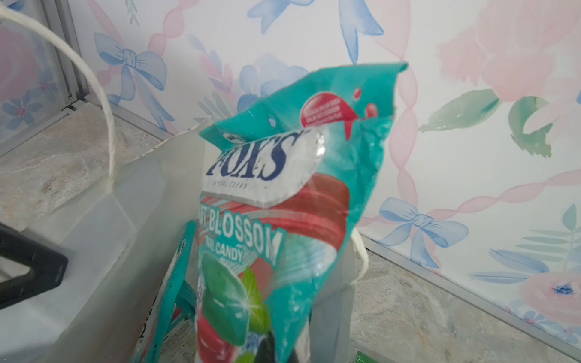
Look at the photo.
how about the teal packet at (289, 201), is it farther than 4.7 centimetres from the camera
yep
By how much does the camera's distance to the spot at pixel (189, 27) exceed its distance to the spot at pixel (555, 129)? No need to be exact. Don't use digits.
seven centimetres
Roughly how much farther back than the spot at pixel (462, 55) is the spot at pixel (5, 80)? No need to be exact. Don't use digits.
ten centimetres
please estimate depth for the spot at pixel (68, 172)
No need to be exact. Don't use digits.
forty-four centimetres
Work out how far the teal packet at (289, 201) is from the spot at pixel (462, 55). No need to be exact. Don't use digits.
thirty-six centimetres
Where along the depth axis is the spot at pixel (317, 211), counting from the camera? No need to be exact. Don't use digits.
eight centimetres
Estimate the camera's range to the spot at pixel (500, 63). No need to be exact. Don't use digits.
thirty-four centimetres
